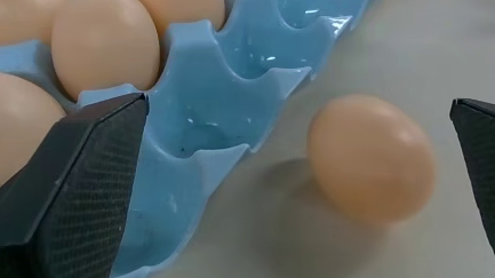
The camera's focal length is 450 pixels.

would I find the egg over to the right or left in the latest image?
Right
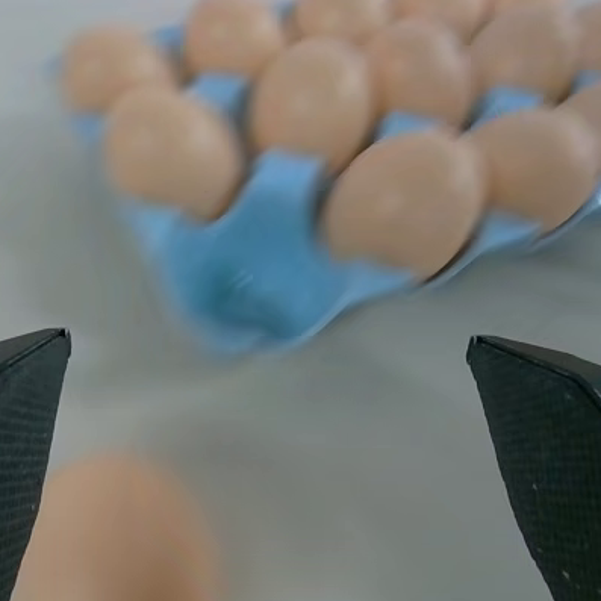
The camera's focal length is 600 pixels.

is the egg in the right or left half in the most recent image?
Right
